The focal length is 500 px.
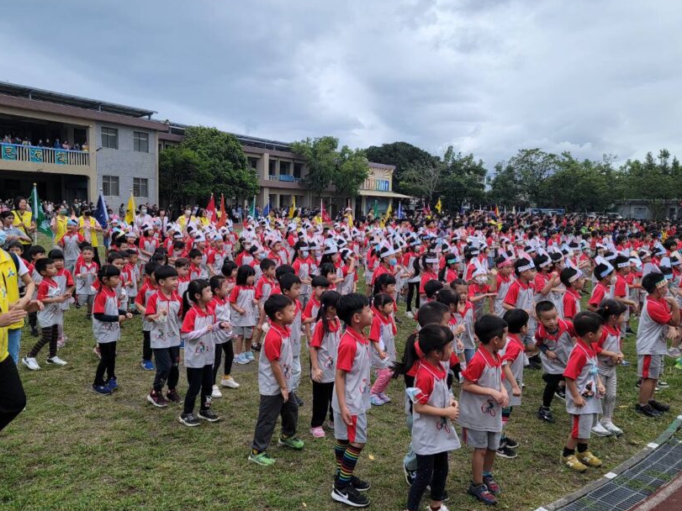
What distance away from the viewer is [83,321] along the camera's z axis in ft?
32.4

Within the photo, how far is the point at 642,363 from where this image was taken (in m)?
6.61

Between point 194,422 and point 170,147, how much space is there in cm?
3060

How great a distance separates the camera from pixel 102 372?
6288 millimetres

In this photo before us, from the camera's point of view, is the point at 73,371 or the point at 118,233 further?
the point at 118,233

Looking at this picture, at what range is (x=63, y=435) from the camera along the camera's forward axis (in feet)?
16.8

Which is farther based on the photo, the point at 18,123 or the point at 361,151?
the point at 361,151

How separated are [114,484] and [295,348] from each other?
8.55 ft

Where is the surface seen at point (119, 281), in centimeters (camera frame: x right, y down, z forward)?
(-294, 34, 655)

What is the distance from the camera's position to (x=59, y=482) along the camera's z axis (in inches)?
167

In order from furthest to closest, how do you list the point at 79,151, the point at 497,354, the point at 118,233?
the point at 79,151 > the point at 118,233 > the point at 497,354

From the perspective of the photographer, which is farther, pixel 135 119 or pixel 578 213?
pixel 578 213

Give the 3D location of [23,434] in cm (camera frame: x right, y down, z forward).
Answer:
(-329, 186, 507)

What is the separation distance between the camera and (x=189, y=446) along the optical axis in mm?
5061

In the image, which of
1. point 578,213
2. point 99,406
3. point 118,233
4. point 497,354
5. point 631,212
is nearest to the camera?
point 497,354

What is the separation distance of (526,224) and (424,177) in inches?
1117

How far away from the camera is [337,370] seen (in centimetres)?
419

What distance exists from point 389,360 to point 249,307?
2.56m

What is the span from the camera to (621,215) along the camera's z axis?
64319 mm

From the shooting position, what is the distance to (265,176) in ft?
136

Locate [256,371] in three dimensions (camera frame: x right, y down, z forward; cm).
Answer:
(-130, 178, 762)

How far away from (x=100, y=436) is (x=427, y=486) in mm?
3395

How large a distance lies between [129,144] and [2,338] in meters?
29.7
